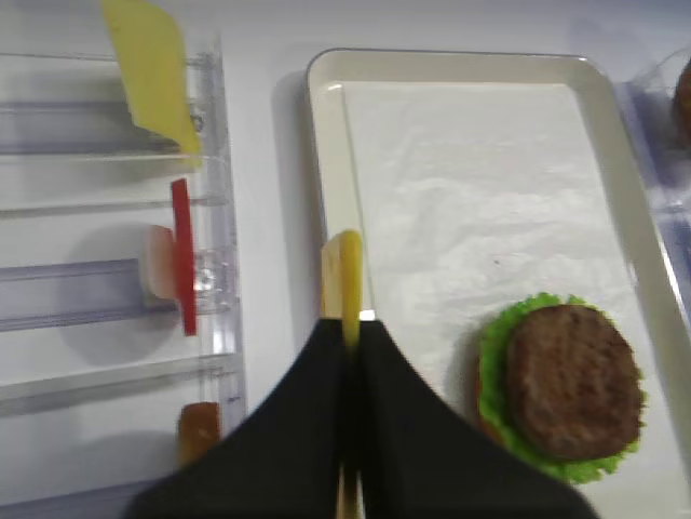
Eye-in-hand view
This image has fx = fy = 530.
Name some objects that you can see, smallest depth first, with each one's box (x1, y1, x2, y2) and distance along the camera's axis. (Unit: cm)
- red tomato slice: [171, 178, 197, 336]; 26.3 cm
- clear plastic container: [0, 45, 245, 517]; 29.6 cm
- brown burger patty: [507, 305, 642, 461]; 31.1 cm
- green lettuce leaf: [478, 293, 638, 483]; 32.0 cm
- beige serving tray: [308, 50, 691, 519]; 35.1 cm
- white paper sheet: [346, 82, 689, 519]; 38.9 cm
- clear plastic container: [620, 48, 691, 320]; 45.1 cm

